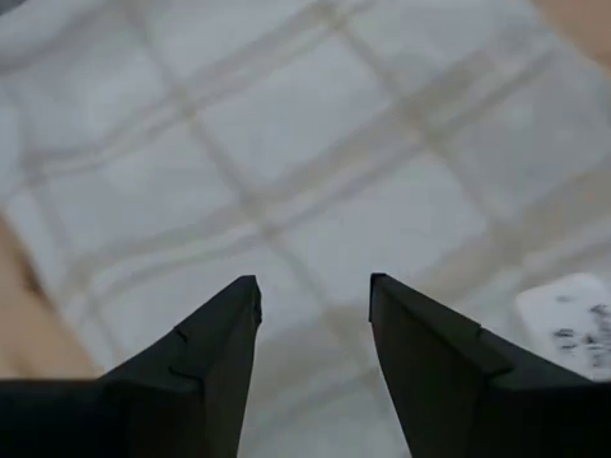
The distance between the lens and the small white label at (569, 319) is 17.9 centimetres.
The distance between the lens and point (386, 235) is 19.1 centimetres.
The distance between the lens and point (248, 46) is 21.4 centimetres.
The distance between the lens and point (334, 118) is 20.4 centimetres.
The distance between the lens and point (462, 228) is 19.0 centimetres.
